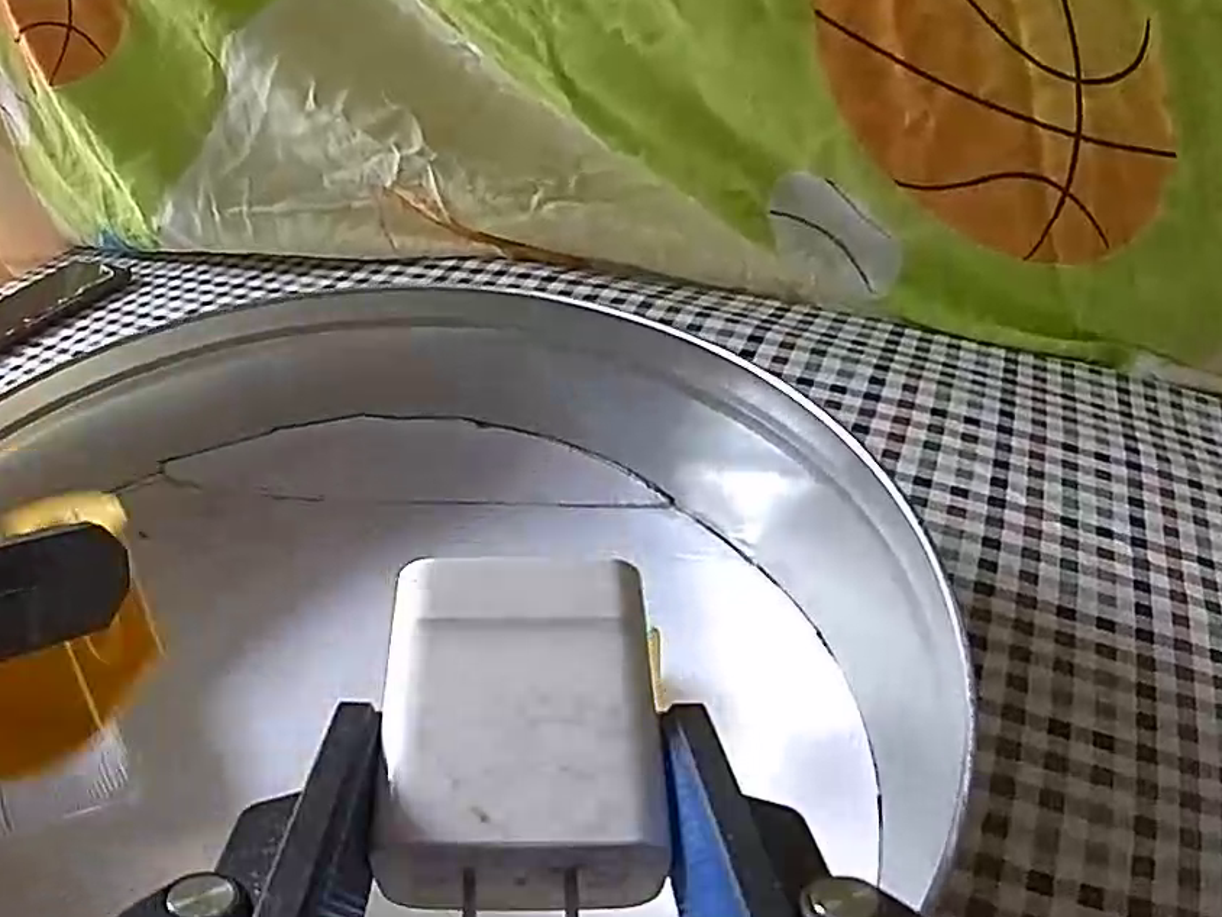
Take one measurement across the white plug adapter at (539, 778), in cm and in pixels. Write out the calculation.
Physical span ≈ 3.4 cm
Edge pixels: (387, 778), (663, 778)
Apparent span = 663 - 387 = 276 px
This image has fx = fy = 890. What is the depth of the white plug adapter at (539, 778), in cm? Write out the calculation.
Distance from the camera = focal length × physical span / apparent span = 890 × 3.4 / 276 = 11.0 cm
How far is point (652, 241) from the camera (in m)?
0.420
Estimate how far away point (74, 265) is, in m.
0.522
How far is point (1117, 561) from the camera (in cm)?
24.8
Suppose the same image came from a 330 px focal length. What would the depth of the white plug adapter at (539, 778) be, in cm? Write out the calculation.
Distance from the camera = focal length × physical span / apparent span = 330 × 3.4 / 276 = 4.1 cm
